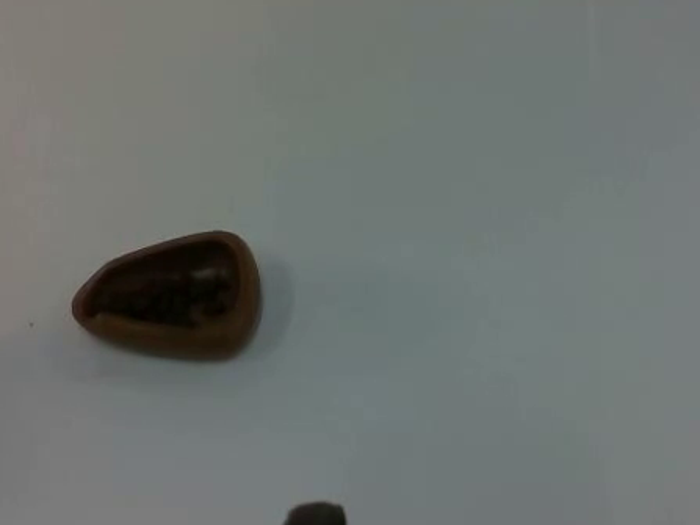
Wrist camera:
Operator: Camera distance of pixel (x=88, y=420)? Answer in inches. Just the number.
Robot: 18.4
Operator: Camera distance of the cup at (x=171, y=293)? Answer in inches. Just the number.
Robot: 20.1
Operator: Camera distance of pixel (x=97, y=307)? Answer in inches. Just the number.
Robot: 19.3
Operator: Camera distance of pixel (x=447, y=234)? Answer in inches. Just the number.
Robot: 21.1
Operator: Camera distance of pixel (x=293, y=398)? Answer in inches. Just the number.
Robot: 18.4
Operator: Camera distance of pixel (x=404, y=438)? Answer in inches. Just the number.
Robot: 17.6
